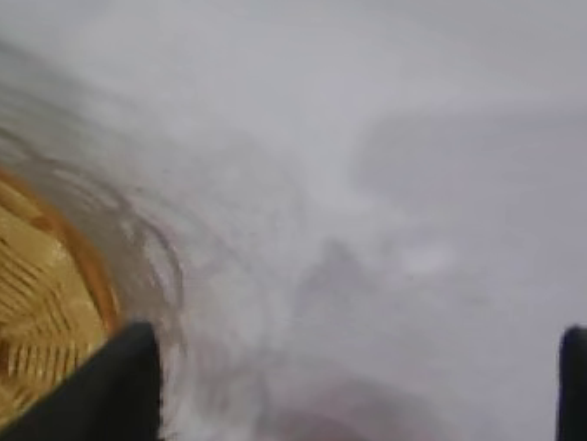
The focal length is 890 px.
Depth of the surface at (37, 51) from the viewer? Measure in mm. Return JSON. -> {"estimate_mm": 267}
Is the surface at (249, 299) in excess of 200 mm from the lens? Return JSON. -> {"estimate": true}
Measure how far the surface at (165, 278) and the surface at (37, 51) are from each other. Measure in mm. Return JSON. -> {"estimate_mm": 78}
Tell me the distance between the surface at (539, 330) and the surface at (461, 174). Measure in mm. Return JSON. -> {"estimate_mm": 46}
